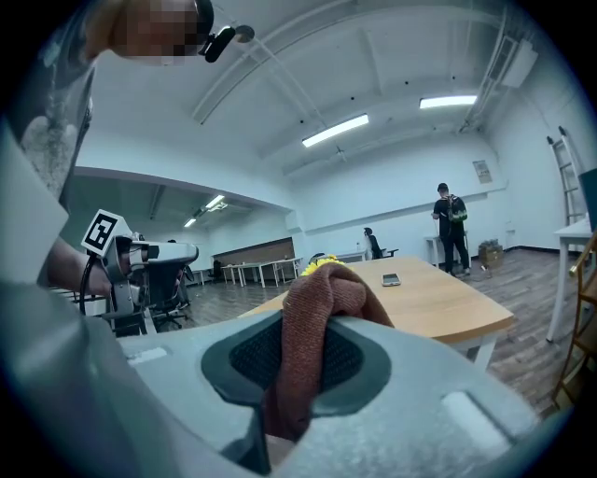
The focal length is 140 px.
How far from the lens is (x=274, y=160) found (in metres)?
3.31

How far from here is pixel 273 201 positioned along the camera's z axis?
3.28 meters

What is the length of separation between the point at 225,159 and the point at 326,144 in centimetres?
227.3

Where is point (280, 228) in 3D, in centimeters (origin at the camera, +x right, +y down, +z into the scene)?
(-66.3, -36.4, 451.1)

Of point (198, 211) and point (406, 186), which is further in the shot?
point (198, 211)

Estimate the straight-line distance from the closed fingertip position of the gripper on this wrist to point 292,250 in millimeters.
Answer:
4255

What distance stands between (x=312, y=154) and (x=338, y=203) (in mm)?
1429

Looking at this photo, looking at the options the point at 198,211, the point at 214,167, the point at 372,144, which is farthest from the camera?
the point at 198,211

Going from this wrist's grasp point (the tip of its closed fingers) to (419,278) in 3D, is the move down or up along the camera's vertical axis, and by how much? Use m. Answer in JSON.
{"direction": "down", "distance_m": 0.127}

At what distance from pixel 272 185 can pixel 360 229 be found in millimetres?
2459

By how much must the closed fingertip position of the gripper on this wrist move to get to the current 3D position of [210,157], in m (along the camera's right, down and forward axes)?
(-1.530, -1.452, 1.840)

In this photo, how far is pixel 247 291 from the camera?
381.9cm

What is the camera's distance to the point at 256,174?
285.9 cm

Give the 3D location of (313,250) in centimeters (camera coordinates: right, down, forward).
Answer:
(38.2, 32.5, 403.6)

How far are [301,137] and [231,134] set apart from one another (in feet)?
4.77

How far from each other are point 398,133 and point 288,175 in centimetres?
298.3

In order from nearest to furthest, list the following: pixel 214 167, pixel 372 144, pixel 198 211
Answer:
pixel 214 167, pixel 372 144, pixel 198 211

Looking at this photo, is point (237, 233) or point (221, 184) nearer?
point (221, 184)

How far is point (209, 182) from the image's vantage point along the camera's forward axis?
1934mm

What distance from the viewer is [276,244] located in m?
4.63

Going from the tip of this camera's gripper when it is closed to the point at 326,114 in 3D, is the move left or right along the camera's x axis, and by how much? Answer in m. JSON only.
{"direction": "right", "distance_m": 0.499}

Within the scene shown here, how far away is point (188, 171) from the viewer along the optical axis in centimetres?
163.6

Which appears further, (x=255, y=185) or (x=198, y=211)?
(x=198, y=211)

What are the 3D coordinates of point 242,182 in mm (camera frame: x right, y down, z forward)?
(-1135, -1120, 2535)

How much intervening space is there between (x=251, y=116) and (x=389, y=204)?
347.6 centimetres

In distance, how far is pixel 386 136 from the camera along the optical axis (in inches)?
96.31

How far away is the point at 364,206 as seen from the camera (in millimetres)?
3247
